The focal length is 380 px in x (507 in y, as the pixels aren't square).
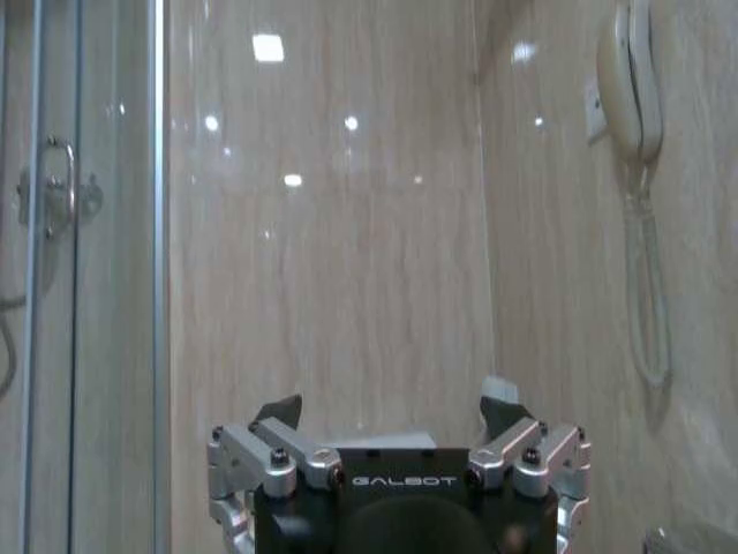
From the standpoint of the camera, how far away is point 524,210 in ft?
3.355

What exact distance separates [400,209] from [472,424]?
0.574m

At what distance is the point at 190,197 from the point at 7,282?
52.2 centimetres

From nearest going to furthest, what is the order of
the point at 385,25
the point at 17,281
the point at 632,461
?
the point at 632,461 < the point at 17,281 < the point at 385,25

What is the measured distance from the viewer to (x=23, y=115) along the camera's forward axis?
1073 millimetres

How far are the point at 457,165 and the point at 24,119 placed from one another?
1304 mm

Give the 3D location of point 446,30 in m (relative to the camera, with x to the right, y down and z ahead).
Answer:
(0.259, -0.661, 1.314)

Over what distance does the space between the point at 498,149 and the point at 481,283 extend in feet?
1.061

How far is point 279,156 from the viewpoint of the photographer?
121.8 centimetres

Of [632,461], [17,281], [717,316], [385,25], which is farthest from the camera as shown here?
[385,25]

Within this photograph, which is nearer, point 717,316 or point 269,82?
point 717,316

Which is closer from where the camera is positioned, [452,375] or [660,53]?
[660,53]

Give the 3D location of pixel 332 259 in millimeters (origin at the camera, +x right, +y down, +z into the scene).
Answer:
(-130, -55, 1210)

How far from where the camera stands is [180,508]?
43.12 inches

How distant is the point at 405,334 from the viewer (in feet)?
3.984

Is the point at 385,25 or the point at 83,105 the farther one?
the point at 385,25

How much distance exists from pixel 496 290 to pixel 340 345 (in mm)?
514

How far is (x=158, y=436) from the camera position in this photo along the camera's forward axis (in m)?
1.079

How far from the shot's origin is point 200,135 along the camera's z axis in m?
1.189

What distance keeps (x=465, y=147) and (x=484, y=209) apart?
6.82 inches

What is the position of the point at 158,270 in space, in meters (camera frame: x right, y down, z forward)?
(-0.639, -0.024, 1.111)

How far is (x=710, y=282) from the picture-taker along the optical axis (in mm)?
528

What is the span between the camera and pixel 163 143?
1.141 m
